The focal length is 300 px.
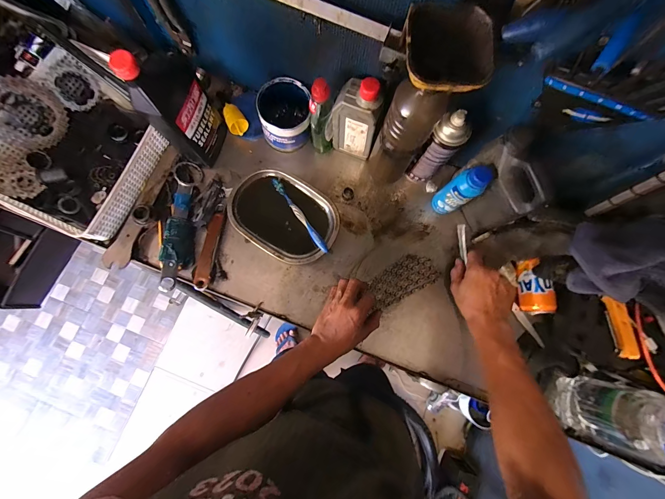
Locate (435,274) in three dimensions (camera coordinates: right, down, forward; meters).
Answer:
(0.205, 0.049, 0.587)

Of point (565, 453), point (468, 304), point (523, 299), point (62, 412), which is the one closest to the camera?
point (565, 453)

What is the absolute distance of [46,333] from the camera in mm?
1343

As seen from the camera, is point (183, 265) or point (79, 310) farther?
point (79, 310)

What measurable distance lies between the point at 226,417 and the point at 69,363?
4.677 ft

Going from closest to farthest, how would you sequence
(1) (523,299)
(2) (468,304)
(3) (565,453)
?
1. (3) (565,453)
2. (2) (468,304)
3. (1) (523,299)

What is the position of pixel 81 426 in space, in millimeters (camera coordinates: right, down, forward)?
(-1088, 767, 1283)

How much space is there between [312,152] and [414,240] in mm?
287

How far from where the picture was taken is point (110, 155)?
0.612 metres

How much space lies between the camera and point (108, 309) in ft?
4.557

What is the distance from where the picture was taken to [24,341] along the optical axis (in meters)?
1.319

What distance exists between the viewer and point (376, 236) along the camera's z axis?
0.604 meters

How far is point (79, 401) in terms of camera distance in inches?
51.05

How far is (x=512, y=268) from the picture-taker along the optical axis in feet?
1.820

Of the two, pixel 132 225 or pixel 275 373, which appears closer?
pixel 275 373

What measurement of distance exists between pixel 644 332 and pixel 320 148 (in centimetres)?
66.8

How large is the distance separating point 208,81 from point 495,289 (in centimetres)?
70.4

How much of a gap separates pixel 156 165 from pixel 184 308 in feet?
3.166

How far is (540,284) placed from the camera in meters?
0.535

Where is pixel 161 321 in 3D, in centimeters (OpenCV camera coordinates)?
(-80.2, 33.6, 138.5)

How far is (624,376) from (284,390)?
54.7 centimetres

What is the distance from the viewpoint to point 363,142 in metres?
0.561
